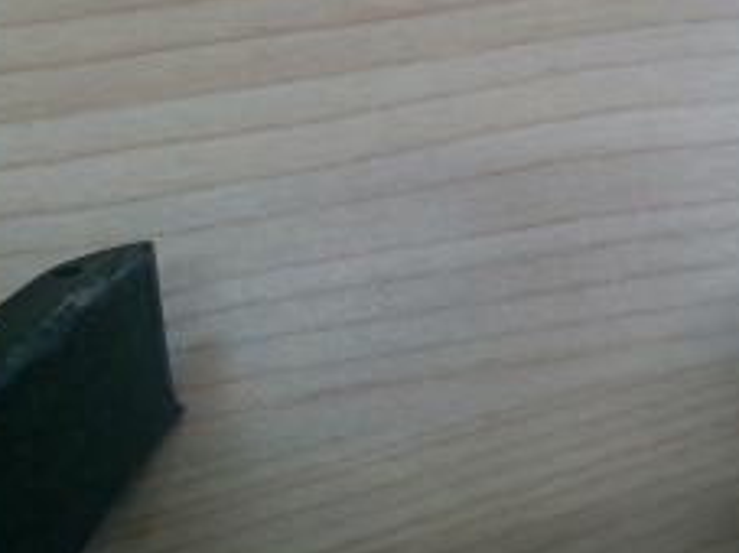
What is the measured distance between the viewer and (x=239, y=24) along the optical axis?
0.13 meters

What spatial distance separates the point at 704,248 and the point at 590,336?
0.079ft

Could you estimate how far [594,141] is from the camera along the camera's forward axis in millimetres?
114

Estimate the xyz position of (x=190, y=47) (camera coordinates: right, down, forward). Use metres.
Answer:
(-0.031, -0.040, 0.125)

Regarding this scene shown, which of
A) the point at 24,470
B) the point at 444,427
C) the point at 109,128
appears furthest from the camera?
the point at 109,128

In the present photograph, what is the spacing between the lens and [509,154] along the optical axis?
0.373 ft

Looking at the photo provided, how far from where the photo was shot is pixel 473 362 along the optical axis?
101mm

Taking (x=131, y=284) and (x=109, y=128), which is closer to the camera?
(x=131, y=284)

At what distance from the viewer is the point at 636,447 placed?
0.10 meters

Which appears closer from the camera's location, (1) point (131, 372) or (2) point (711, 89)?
(1) point (131, 372)

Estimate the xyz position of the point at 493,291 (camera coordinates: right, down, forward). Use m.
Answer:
(0.019, 0.002, 0.105)

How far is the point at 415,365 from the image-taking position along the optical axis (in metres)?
0.10

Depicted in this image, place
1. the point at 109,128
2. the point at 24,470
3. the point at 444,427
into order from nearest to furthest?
the point at 24,470 < the point at 444,427 < the point at 109,128

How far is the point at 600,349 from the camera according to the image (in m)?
0.10

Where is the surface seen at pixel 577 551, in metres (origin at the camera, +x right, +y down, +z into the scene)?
(0.027, 0.036, 0.091)

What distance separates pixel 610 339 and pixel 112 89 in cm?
9.1

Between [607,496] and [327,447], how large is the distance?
0.126ft

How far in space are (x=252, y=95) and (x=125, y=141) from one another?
0.86 inches

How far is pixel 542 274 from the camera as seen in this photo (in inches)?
4.16

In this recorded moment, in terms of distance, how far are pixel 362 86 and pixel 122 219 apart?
4.5cm

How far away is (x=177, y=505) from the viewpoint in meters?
0.10

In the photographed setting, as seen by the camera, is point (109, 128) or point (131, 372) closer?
point (131, 372)

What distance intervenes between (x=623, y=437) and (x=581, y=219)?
1.34 inches
